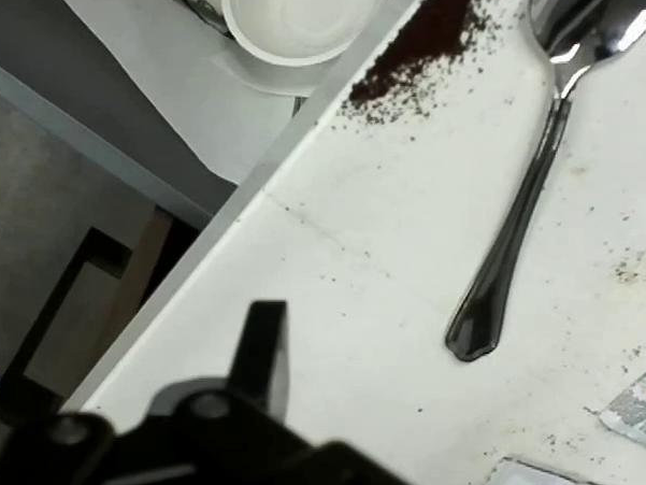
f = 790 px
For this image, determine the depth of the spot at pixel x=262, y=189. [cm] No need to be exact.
30 cm.
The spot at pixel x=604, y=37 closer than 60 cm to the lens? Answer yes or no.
Yes.
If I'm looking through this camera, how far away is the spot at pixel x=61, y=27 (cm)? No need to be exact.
65 cm.
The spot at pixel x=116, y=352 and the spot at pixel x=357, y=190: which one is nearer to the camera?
The spot at pixel x=357, y=190.
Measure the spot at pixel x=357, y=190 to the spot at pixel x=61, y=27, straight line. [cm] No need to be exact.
45 cm.
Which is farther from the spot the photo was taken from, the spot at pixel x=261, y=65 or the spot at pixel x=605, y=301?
The spot at pixel x=261, y=65.
